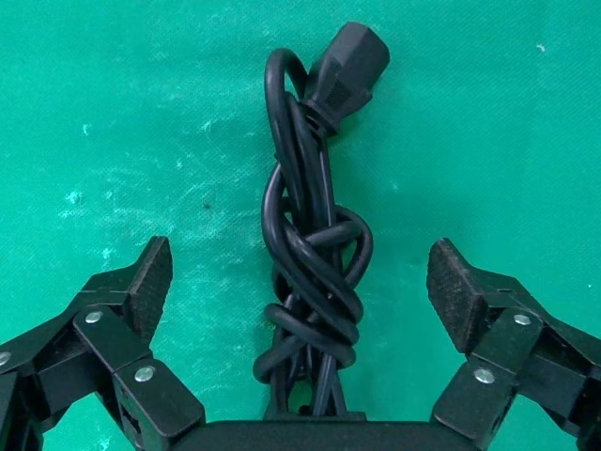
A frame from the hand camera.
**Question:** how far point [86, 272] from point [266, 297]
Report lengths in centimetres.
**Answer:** 8.6 centimetres

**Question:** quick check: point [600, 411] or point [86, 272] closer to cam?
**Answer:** Point [600, 411]

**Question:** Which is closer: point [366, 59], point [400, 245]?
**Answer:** Point [366, 59]

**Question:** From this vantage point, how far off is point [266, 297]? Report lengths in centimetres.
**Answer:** 19.1 centimetres

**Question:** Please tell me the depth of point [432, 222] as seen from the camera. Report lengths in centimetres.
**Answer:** 18.9 centimetres

